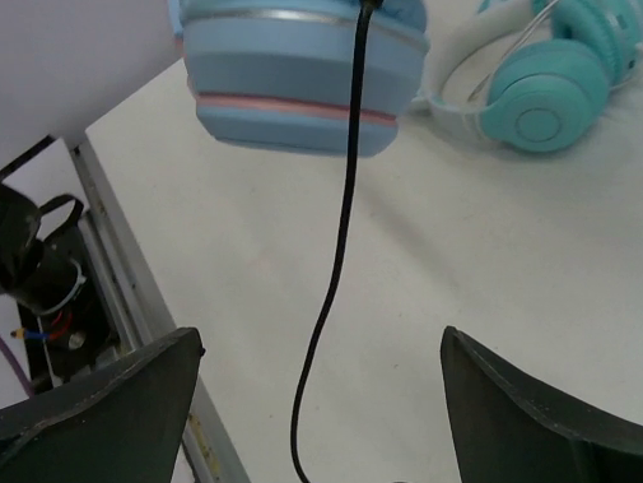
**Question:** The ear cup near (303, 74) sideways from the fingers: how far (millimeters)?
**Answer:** left: 5 mm

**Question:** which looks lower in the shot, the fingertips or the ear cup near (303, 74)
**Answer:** the fingertips

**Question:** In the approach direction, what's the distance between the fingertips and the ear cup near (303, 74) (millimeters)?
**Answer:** 57 mm

